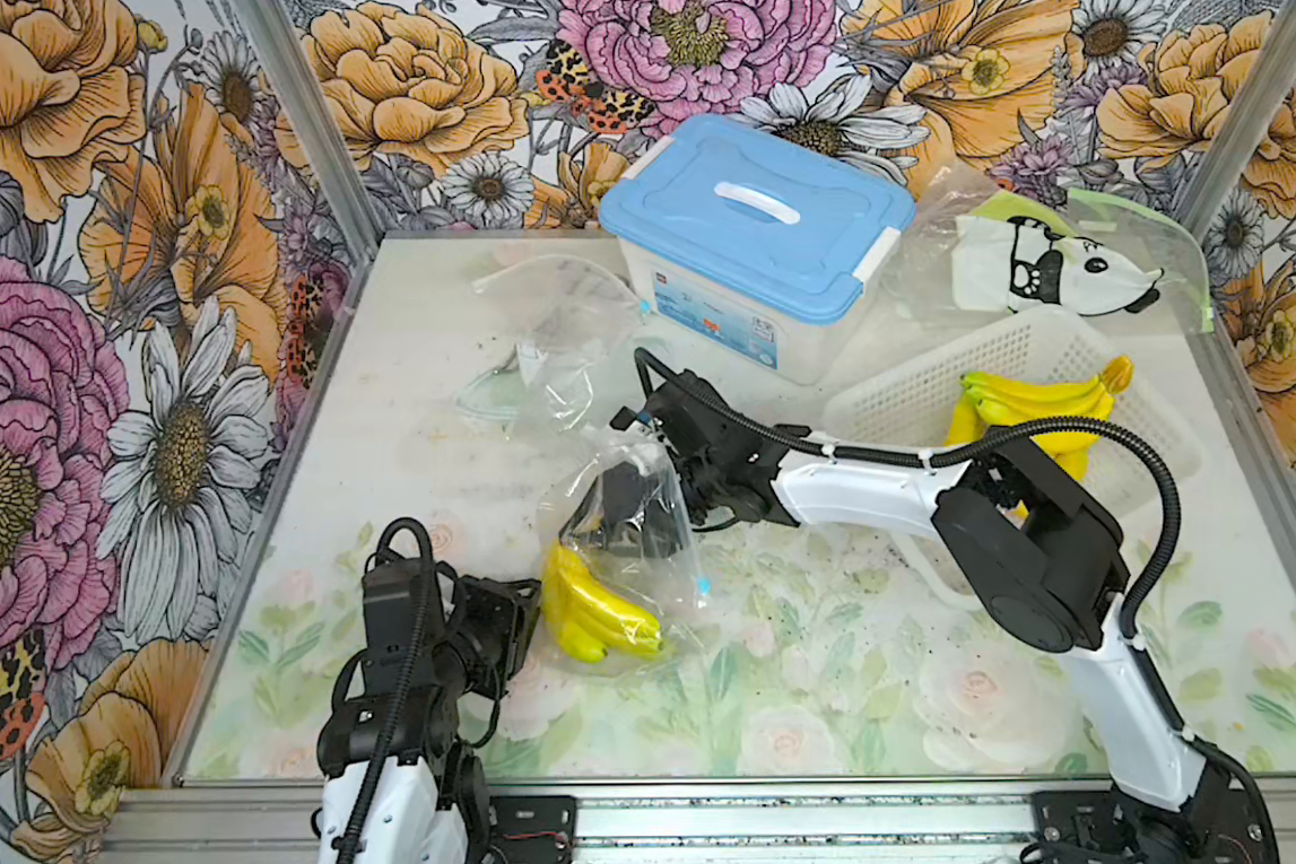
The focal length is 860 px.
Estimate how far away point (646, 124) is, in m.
1.153
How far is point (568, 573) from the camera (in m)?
0.818
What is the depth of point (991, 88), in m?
1.105
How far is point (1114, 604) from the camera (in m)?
0.588
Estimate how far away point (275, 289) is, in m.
1.044
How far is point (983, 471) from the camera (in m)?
0.595
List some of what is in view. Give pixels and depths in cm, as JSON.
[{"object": "panda zip-top bag", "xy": [1120, 255], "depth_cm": 105.3}]
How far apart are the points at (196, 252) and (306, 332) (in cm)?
24.5
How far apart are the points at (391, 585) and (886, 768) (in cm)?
47.8
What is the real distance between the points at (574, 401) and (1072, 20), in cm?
73.8
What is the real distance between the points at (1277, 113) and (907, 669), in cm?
82.1
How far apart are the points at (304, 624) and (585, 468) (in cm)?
34.9
